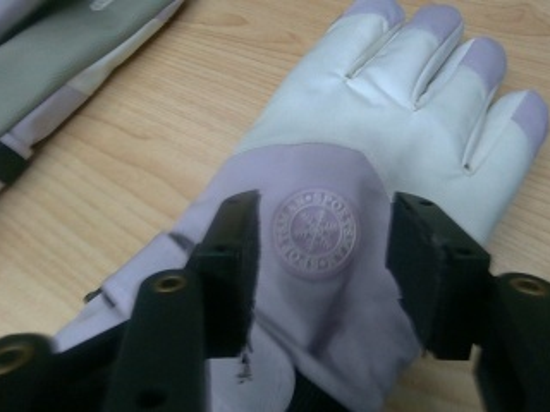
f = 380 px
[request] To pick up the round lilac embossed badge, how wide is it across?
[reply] 2.4 centimeters.
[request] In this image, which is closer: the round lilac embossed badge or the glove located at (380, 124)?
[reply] The round lilac embossed badge.
